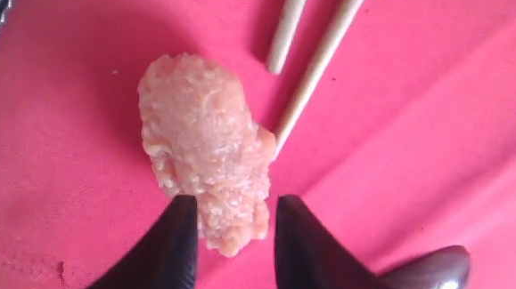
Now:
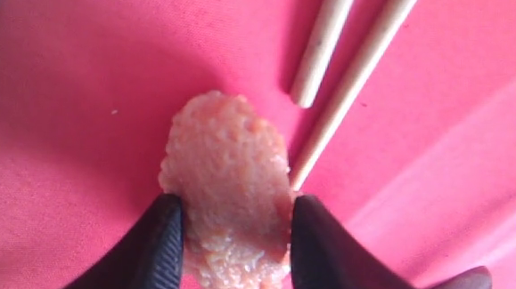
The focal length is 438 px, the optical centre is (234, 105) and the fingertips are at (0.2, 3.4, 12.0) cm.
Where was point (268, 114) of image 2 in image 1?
[244, 78]
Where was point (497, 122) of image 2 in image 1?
[457, 99]
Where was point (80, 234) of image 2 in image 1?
[85, 183]
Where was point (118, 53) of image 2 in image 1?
[121, 21]
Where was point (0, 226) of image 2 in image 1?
[19, 172]
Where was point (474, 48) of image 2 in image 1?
[429, 31]
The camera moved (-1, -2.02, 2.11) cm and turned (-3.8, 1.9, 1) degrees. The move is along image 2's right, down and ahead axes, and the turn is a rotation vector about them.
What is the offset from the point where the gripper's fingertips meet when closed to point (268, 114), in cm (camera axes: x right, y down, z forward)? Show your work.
Same point in image 1: (244, 78)
Lens distortion: small
Without the rotation = (244, 78) rotated by (3.8, -1.9, -1) degrees = (229, 49)
Shift in y = 49 - 114 = -65 px
Pixels from centre = 49 - 105 = -56 px
Depth = (focal length * move down - pixels from centre * move ahead) / shift = (438 * (-2.02) - (-56) * 2.11) / (-65) = (-884.76 - (-118.16)) / (-65) = -766.6 / (-65) = 11.8 cm
Right of the camera = (x - centre x) * depth / focal length = (268 - 234) * 11.8 / 438 = 0.9 cm
Down from the camera = (y - centre y) * depth / focal length = (114 - 105) * 11.8 / 438 = 0.2 cm
Offset = (right, down, depth) - fingertips = (0.9, 0.2, 11.8) - (0.2, 3.4, 12.0) = (0.7, -3.2, -0.2) cm
Between the fingers? no
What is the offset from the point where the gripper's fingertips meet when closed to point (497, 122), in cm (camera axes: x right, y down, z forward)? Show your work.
Same point in image 1: (457, 99)
Lens distortion: small
Without the rotation = (457, 99) rotated by (3.8, -1.9, -1) degrees = (439, 66)
Shift in x = 439 - 497 = -58 px
Pixels from centre = 439 - 234 = 205 px
Depth = (focal length * move right - pixels from centre * move ahead) / shift = (438 * (-1) - 205 * 2.11) / (-58) = (-438 - 432.55) / (-58) = -870.55 / (-58) = 15.0 cm
Right of the camera = (x - centre x) * depth / focal length = (497 - 234) * 15.0 / 438 = 9.0 cm
Down from the camera = (y - centre y) * depth / focal length = (122 - 105) * 15.0 / 438 = 0.6 cm
Offset = (right, down, depth) - fingertips = (9.0, 0.6, 15.0) - (0.2, 3.4, 12.0) = (8.8, -2.8, 3.0) cm
Between the fingers? no
